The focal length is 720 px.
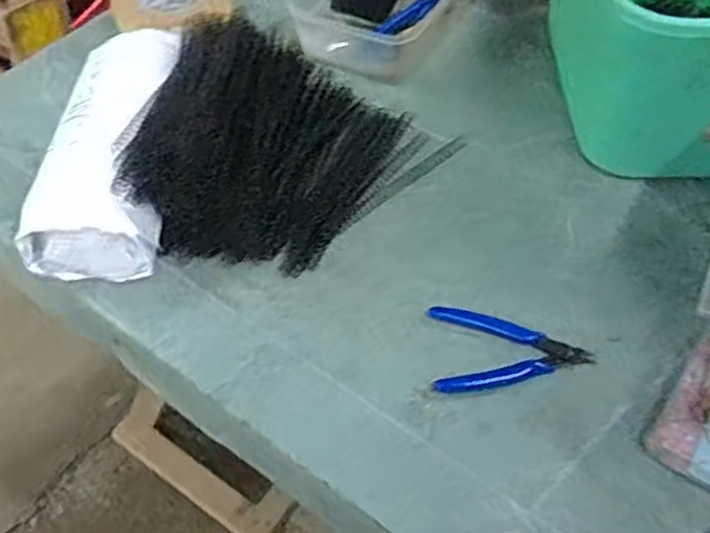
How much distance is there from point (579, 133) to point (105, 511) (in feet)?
3.758

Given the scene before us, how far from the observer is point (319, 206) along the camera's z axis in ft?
2.121

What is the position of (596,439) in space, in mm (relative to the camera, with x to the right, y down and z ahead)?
(173, 123, 527)

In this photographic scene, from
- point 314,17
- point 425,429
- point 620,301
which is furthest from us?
point 314,17

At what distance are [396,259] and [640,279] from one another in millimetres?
208

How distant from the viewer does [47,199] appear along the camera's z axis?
58.5 centimetres

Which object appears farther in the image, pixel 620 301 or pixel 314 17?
pixel 314 17

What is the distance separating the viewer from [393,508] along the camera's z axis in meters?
0.510

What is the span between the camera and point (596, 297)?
23.72 inches

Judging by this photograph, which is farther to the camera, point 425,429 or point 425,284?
point 425,284

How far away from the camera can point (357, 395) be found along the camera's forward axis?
1.827 feet

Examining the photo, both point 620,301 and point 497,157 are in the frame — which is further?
point 497,157

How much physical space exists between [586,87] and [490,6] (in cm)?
23.5

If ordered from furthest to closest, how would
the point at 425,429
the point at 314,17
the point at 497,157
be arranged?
the point at 314,17 → the point at 497,157 → the point at 425,429

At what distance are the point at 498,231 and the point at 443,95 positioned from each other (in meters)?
0.191

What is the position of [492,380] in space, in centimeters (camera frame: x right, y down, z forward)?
(10.6, 8.7, 56.2)

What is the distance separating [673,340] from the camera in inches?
22.72

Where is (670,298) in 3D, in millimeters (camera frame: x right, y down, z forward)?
(263, 27, 601)

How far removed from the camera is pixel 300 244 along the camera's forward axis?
622mm

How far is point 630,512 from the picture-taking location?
0.499m

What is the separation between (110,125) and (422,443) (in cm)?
36.1

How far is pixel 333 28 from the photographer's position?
31.38 inches

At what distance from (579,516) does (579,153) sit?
352 mm
